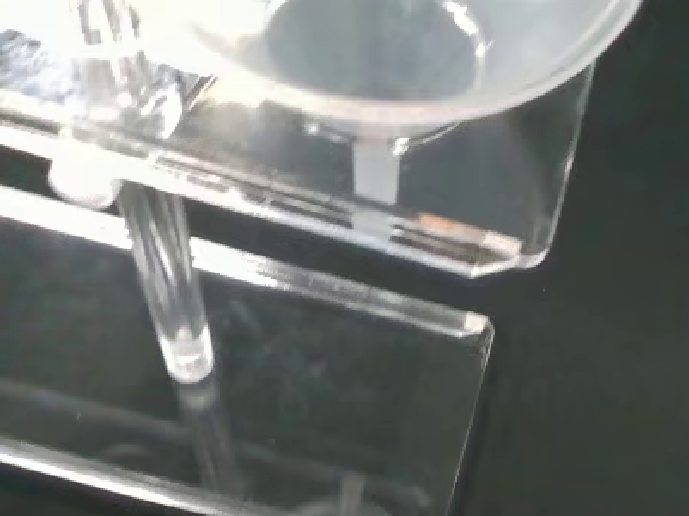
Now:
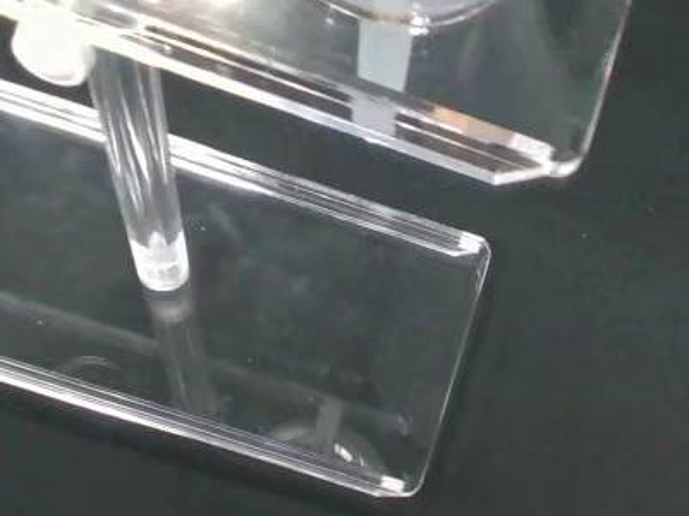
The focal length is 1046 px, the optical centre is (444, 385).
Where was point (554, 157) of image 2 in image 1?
[522, 250]
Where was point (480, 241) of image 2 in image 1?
[483, 321]
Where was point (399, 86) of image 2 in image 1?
[390, 198]
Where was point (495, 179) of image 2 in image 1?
[472, 273]
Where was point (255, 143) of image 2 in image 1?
[271, 241]
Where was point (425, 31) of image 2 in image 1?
[407, 149]
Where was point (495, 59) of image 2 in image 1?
[469, 169]
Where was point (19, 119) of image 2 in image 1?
[54, 232]
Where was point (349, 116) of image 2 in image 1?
[347, 224]
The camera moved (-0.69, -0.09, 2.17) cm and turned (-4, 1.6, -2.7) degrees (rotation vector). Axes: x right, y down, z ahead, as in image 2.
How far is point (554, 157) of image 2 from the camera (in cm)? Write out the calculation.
Match in image 1: (522, 250)
Lens distortion: small
Corrected for the turn = (522, 250) rotated by (4, -1.6, 2.7) degrees = (501, 178)
Shift in x = 501 - 554 = -53 px
Pixels from centre = 501 - 444 = 57 px
Depth = (focal length × move right - pixels from centre × move ahead) / shift = (1046 × (-0.69) - 57 × 2.17) / (-53) = (-721.74 - 123.69) / (-53) = -845.43 / (-53) = 16.0 cm
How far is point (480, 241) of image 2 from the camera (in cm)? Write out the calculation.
Match in image 1: (483, 321)
Lens distortion: small
Corrected for the turn = (483, 321) rotated by (4, -1.6, 2.7) degrees = (459, 249)
Shift in x = 459 - 480 = -21 px
Pixels from centre = 459 - 444 = 15 px
Depth = (focal length × move right - pixels from centre × move ahead) / shift = (1046 × (-0.69) - 15 × 2.17) / (-21) = (-721.74 - 32.55) / (-21) = -754.29 / (-21) = 35.9 cm
